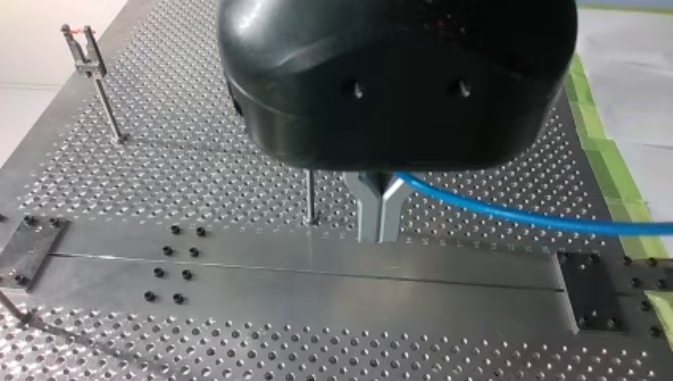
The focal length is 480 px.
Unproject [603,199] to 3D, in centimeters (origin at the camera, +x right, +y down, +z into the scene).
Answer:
(34.2, -0.3, 63.0)

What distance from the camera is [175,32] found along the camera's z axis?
876 mm

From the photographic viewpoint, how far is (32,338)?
0.479 metres

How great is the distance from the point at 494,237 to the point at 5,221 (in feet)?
1.921

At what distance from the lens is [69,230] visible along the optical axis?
57.0cm

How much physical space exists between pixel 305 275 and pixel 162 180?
0.240 m

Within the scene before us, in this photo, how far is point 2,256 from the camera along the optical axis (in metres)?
0.538

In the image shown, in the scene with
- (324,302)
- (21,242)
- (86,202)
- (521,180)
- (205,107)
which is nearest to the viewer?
(324,302)

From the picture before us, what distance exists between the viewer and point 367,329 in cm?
49.7

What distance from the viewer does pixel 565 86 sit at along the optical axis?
80.0 centimetres

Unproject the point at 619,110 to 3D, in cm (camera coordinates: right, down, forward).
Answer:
(43.9, -14.3, 76.2)

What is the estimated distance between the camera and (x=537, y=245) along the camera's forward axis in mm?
577

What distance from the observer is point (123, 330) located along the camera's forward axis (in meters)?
0.488

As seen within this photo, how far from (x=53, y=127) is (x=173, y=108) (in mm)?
167

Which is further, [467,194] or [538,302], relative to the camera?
[467,194]

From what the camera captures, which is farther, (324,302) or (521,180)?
(521,180)

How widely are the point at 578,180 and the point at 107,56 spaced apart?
2.511 feet

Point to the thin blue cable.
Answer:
(507,210)
